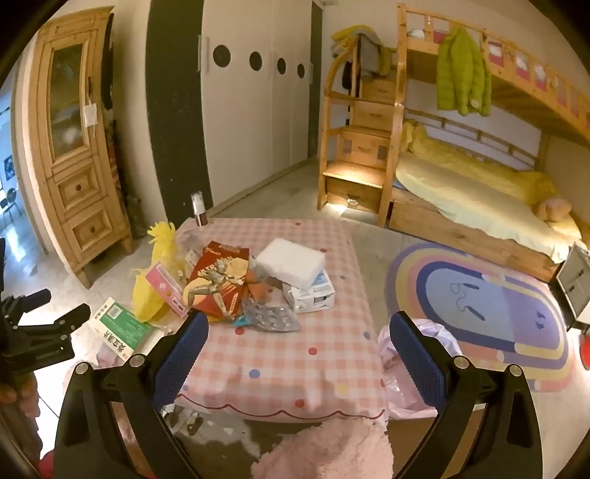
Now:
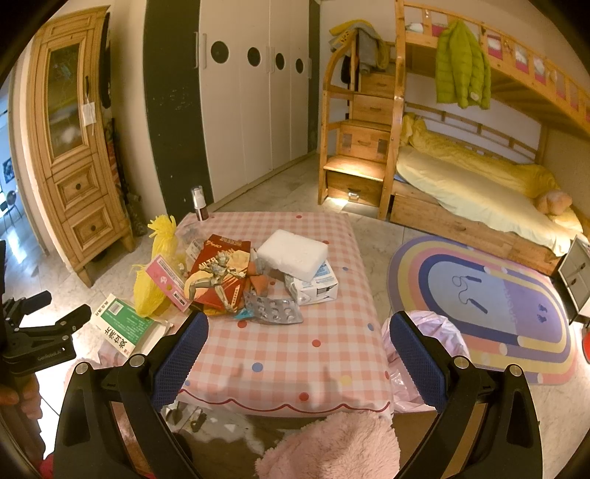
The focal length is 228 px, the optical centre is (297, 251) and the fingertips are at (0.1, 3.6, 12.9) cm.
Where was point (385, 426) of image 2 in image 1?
[379, 432]
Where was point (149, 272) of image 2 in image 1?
[148, 278]
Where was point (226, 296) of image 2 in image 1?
[224, 303]
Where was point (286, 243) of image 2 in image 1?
[285, 252]
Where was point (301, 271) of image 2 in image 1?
[299, 280]
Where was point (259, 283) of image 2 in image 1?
[257, 291]
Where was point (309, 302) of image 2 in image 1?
[306, 310]
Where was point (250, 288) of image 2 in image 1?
[248, 296]
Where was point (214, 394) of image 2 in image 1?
[212, 399]
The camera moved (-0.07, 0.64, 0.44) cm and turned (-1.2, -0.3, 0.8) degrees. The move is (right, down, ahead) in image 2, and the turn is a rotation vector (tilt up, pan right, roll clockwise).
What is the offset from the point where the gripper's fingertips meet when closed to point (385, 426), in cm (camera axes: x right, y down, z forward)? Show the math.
In image 1: (379, 432)
Lens distortion: too large to triangulate
Estimated depth ≈ 18.4 cm
Right of the camera ≈ 9.8 cm
Down from the camera ≈ 19.5 cm
Offset = (right, down, depth) - fingertips = (9.8, 19.5, 18.4) - (0.1, 3.6, 12.9) = (9.7, 15.9, 5.5) cm
Between the fingers? no
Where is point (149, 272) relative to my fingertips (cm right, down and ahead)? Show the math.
In image 1: (148, 278)
Lens distortion: too large to triangulate
Estimated depth ≈ 26.3 cm
Right of the camera ≈ -20.3 cm
Down from the camera ≈ 3.0 cm
Offset = (right, down, depth) - fingertips = (-20.3, 3.0, 26.3) - (0.1, 3.6, 12.9) = (-20.4, -0.6, 13.4) cm
Between the fingers? no
